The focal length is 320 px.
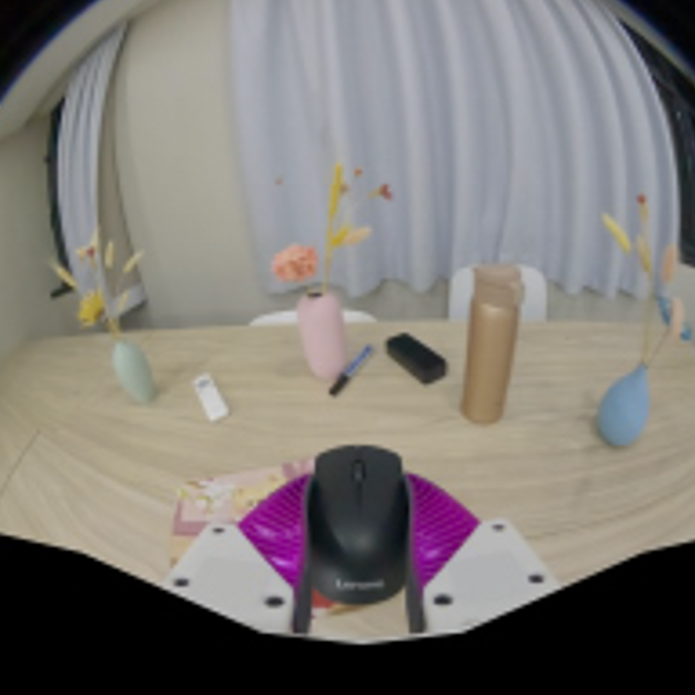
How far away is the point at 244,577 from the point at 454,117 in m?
1.04

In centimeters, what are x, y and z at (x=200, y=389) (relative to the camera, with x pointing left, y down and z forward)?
(27.6, 7.6, 54.7)

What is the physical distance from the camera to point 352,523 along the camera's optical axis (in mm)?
102

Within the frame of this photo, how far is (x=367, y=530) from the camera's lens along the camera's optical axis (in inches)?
3.90

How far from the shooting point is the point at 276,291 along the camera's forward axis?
1118mm

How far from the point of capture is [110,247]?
1.394 ft

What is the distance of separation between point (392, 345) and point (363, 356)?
56 mm

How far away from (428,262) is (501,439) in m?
0.68

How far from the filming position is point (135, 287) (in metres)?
1.21

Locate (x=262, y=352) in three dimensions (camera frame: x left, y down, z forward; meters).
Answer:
(0.180, 0.011, 0.654)

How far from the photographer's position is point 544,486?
11.91 inches

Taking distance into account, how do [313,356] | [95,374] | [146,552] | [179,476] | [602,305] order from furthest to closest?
[602,305], [95,374], [313,356], [179,476], [146,552]

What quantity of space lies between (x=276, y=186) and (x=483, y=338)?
34.08 inches

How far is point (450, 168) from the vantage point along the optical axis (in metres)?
0.83

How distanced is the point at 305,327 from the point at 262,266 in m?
0.67

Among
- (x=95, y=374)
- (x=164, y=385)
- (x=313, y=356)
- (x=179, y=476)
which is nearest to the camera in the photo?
(x=179, y=476)

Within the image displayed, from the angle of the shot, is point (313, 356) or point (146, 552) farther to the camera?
point (313, 356)

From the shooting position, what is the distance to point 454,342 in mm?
608

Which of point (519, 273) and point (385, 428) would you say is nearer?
point (519, 273)

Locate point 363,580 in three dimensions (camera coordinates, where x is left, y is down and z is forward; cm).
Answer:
(-0.5, 8.5, 9.3)

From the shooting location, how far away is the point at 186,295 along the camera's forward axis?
1.25 m

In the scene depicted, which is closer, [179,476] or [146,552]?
[146,552]

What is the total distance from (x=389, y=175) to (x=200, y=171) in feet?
2.29
